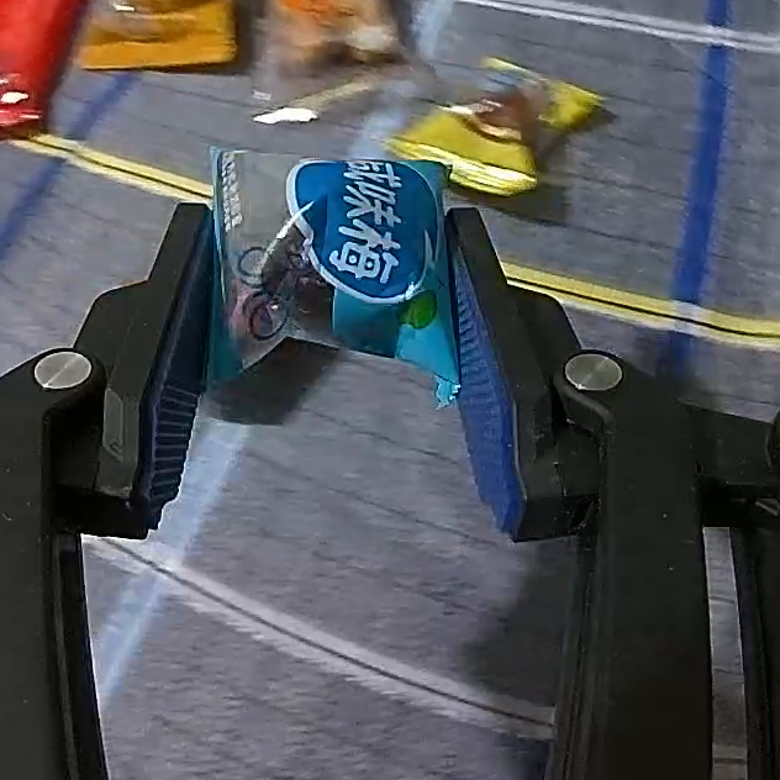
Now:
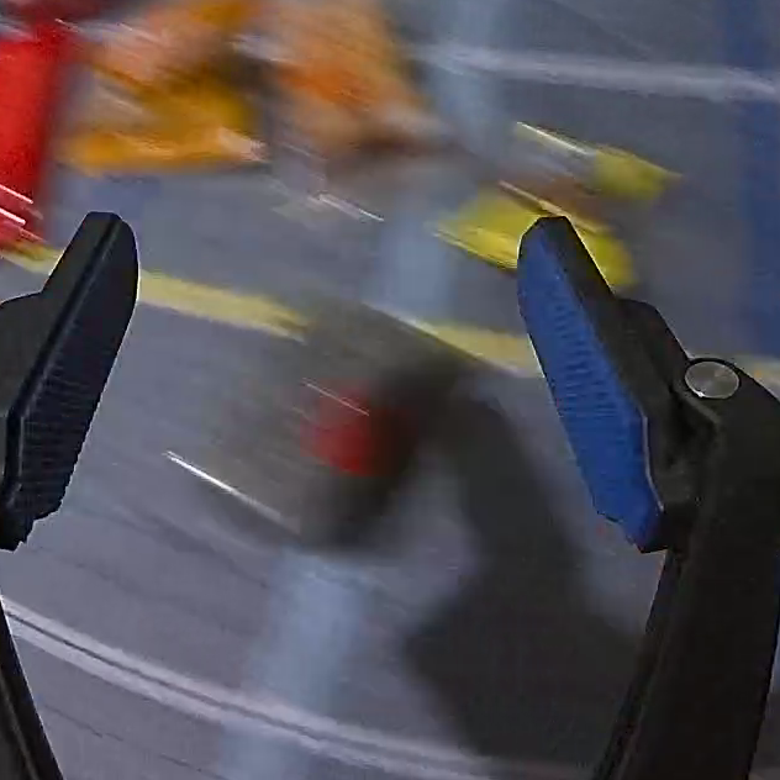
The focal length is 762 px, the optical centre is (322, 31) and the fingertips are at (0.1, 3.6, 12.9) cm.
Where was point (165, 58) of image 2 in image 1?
out of view
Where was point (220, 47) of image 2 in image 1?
out of view
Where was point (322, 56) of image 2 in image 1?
out of view
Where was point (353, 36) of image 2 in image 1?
out of view
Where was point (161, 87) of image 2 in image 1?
out of view
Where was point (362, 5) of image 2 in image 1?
out of view
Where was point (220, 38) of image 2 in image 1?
out of view
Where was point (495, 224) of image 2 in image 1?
[442, 142]
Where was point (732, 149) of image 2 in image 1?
[687, 100]
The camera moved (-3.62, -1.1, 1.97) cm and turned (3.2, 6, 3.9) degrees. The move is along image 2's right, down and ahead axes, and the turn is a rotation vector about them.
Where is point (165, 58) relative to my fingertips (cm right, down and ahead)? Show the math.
Same point in image 1: out of view, so can't triangulate
Depth: about 24.8 cm
Right of the camera = (x - centre x) * depth / focal length = (165 - 322) * 24.8 / 762 = -5.1 cm
Down from the camera = (y - centre y) * depth / focal length = (58 - 31) * 24.8 / 762 = 0.9 cm
From the fingertips = (right, down, depth) - fingertips = (-5.1, 0.9, 24.8) - (0.1, 3.6, 12.9) = (-5.2, -2.7, 11.9) cm
Between the fingers? no
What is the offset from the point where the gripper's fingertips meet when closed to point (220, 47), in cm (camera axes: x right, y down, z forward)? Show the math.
Same point in image 1: out of view, so can't triangulate
Depth: about 25.4 cm
Right of the camera = (x - centre x) * depth / focal length = (220 - 322) * 25.4 / 762 = -3.4 cm
Down from the camera = (y - centre y) * depth / focal length = (47 - 31) * 25.4 / 762 = 0.5 cm
From the fingertips = (right, down, depth) - fingertips = (-3.4, 0.5, 25.4) - (0.1, 3.6, 12.9) = (-3.5, -3.1, 12.5) cm
Between the fingers? no
